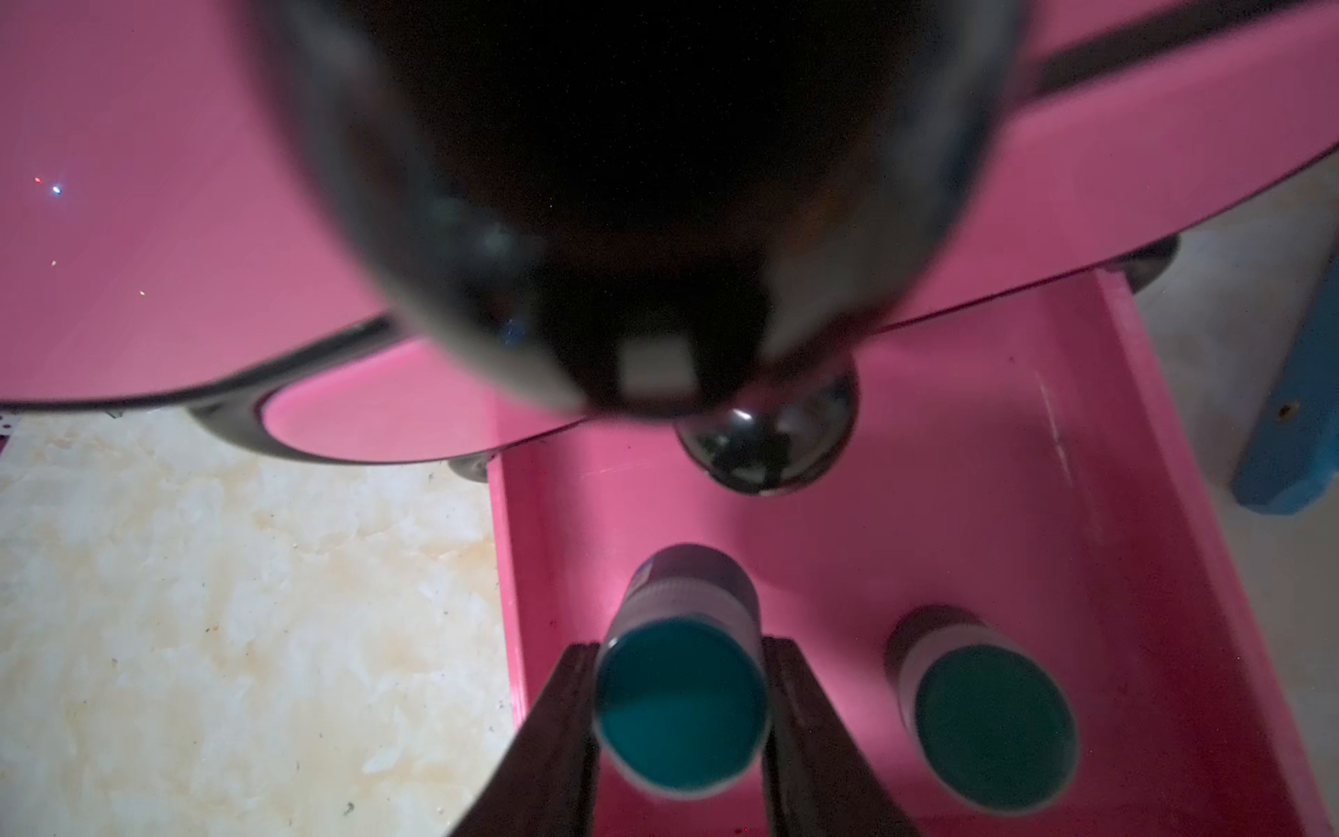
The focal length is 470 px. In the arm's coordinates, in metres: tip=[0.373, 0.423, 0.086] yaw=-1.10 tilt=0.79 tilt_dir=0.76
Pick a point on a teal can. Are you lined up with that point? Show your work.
Teal can: at (681, 706)
Where the gripper would land if lowered vertically: (676, 679)
Error right in the picture ≈ 0.006 m
Error up in the picture ≈ 0.000 m
Picture right, in the arm's axes = (cos(yaw), sin(yaw)) = (cos(-1.10), sin(-1.10)) = (0.454, -0.891)
Picture up, in the arm's axes = (-sin(yaw), cos(yaw)) = (0.891, 0.454)
Move = error right × picture right + error up × picture up = 0.006 × (0.454, -0.891) + 0.000 × (0.891, 0.454) = (0.003, -0.005) m
Goal = tip + move = (0.373, 0.423) + (0.003, -0.005) = (0.376, 0.418) m
Distance to move = √(0.003² + (-0.005)²) = 0.006 m
Lined up (within 0.02 m)? 0.006 < 0.02, so yes
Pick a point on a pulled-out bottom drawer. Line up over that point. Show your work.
Pulled-out bottom drawer: at (1016, 521)
Where the gripper would land if lowered vertically: (676, 679)
Error right in the picture ≈ 0.085 m
Error up in the picture ≈ 0.033 m
Picture right, in the arm's axes = (cos(yaw), sin(yaw)) = (cos(-1.10), sin(-1.10)) = (0.454, -0.891)
Picture up, in the arm's axes = (-sin(yaw), cos(yaw)) = (0.891, 0.454)
Move = error right × picture right + error up × picture up = 0.085 × (0.454, -0.891) + 0.033 × (0.891, 0.454) = (0.068, -0.061) m
Goal = tip + move = (0.373, 0.423) + (0.068, -0.061) = (0.441, 0.362) m
Distance to move = √(0.068² + (-0.061)²) = 0.091 m
Lined up to begin with (within 0.02 m)? 0.091 ≥ 0.02, so no
